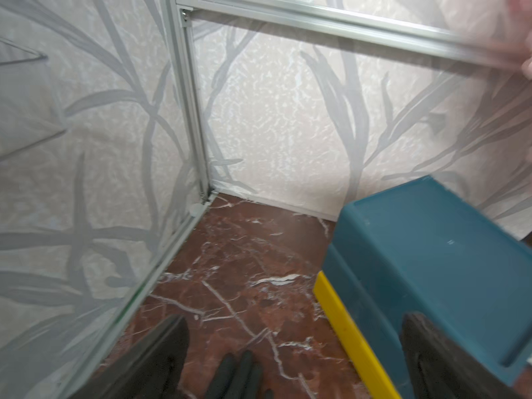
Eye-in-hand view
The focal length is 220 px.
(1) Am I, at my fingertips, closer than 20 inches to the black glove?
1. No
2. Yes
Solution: 2.
